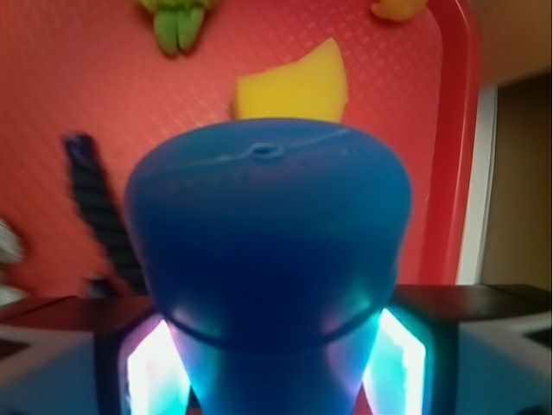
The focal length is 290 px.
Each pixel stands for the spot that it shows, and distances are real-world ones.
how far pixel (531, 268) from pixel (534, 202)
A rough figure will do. 4 centimetres.
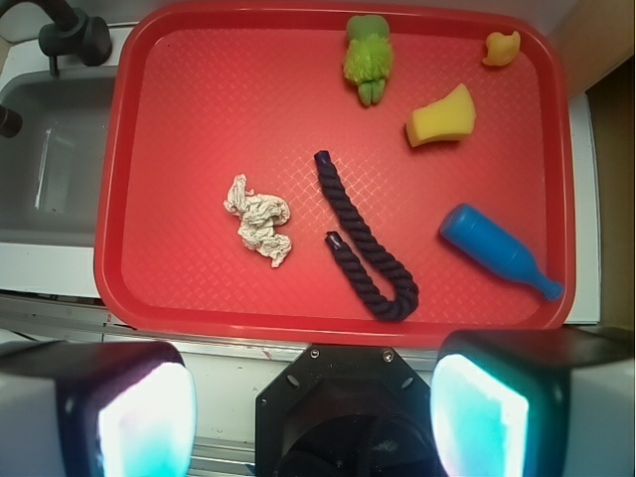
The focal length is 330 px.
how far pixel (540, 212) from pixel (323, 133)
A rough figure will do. 21 centimetres.
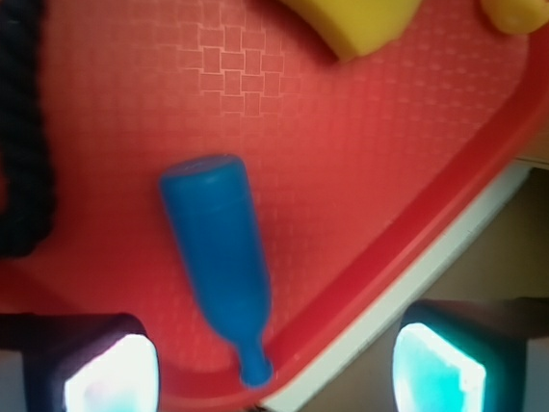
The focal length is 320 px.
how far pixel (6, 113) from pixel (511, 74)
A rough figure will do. 24 centimetres.
